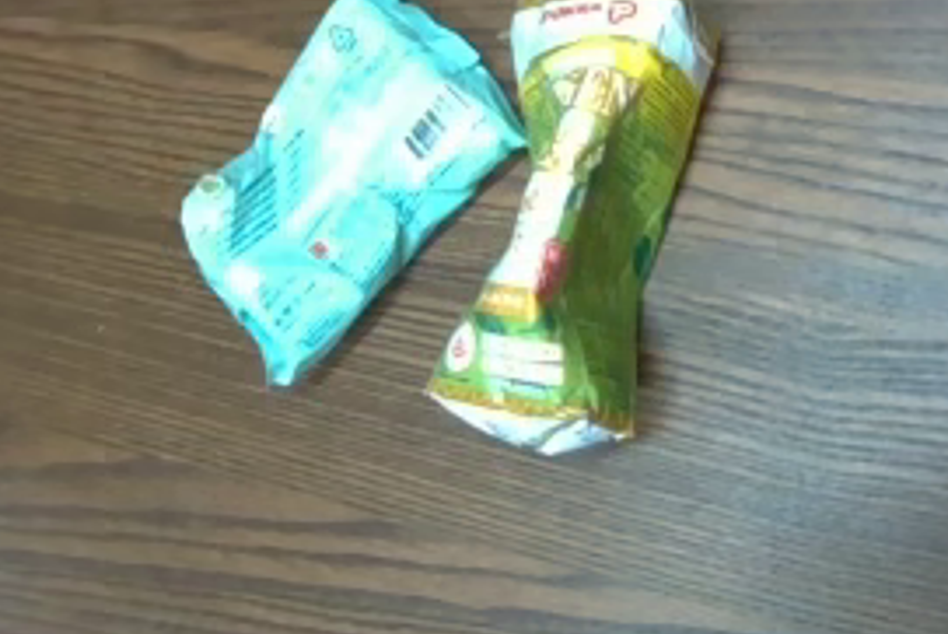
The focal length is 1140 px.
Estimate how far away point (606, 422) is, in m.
0.315
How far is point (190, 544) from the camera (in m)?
0.428
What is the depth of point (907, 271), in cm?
32.5
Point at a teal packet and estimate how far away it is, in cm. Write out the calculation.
Position in the image: (390, 120)
Edges: (217, 295), (460, 38)
Apparent size = √((460 - 217)² + (295 - 38)²) = 354 px
Real size ≈ 11.6 cm
Depth = focal length × real size / apparent size = 1140 × 11.6 / 354 = 37.4 cm
